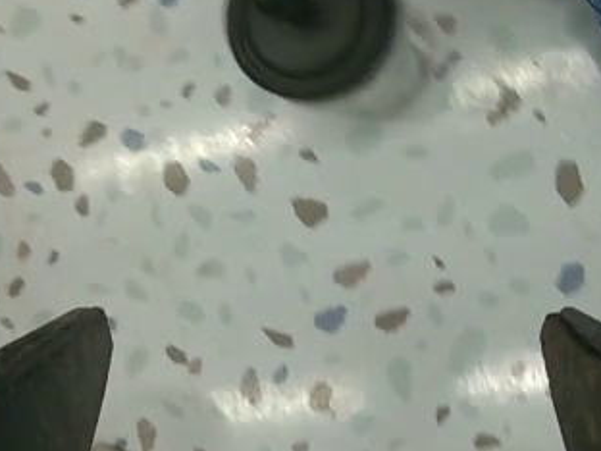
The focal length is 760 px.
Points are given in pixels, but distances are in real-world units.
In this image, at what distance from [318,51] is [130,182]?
186 millimetres

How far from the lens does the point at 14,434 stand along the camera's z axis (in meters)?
0.108

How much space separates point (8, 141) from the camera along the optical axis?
0.447 metres

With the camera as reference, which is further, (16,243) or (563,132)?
(16,243)

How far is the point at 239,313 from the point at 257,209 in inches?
2.25

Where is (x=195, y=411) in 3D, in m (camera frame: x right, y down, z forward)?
(-0.058, 0.103, 0.423)

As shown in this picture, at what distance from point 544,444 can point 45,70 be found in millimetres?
336

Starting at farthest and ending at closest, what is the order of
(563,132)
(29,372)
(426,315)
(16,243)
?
1. (16,243)
2. (426,315)
3. (563,132)
4. (29,372)

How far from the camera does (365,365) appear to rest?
391 millimetres

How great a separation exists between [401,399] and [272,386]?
0.230ft

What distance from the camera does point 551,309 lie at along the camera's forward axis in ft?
1.183

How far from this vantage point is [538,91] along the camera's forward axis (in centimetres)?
35.5

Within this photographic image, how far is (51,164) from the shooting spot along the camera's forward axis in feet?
1.441

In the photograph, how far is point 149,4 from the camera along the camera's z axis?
1.353ft

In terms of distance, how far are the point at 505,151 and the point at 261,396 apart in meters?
0.182

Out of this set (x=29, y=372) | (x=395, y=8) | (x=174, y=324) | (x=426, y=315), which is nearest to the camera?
(x=29, y=372)

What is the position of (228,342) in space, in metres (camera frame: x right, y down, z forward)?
(-0.039, 0.063, 0.414)

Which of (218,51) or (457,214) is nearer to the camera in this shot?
(457,214)

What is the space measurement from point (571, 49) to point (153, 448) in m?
0.308

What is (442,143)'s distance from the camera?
1.216 ft

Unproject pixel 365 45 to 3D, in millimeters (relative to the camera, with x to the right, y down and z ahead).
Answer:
(23, -64, 270)

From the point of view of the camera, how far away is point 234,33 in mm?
284

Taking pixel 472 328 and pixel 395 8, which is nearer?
pixel 395 8
